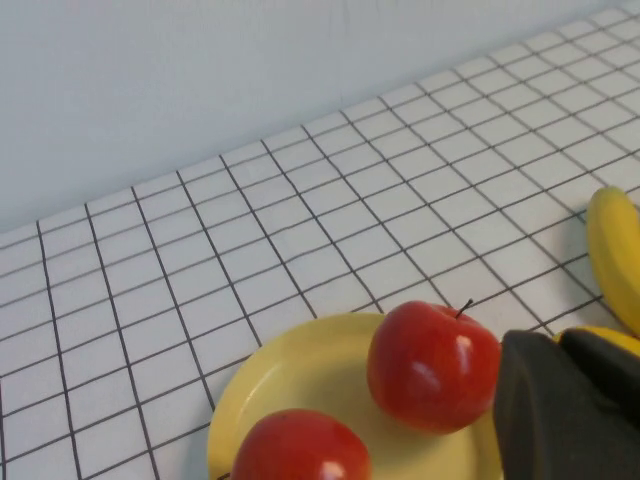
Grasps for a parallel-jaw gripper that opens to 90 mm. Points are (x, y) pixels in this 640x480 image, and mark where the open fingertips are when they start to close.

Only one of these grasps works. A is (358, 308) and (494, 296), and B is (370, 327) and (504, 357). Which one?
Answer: B

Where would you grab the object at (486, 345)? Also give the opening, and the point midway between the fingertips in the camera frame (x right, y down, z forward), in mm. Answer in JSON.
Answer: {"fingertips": [[353, 364], [508, 366]], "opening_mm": 90, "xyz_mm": [68, 70, 360]}

